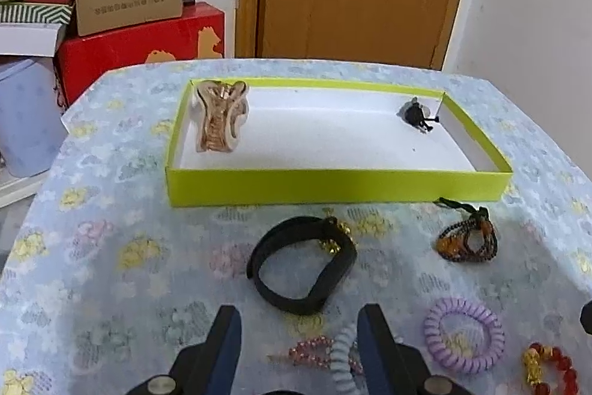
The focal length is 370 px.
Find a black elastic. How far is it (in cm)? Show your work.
Pixel: (301, 228)
Endpoints: (265, 234), (337, 285)
Apparent span = sqrt((337 - 265)^2 + (285 - 234)^2) = 88 px
True span: about 5.3 cm
Distance = focal length * true span / apparent span = 370 * 5.3 / 88 = 22.3 cm
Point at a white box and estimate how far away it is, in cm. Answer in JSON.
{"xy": [44, 35], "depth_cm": 50.2}
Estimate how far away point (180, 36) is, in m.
0.74
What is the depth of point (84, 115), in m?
0.34
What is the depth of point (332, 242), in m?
0.24
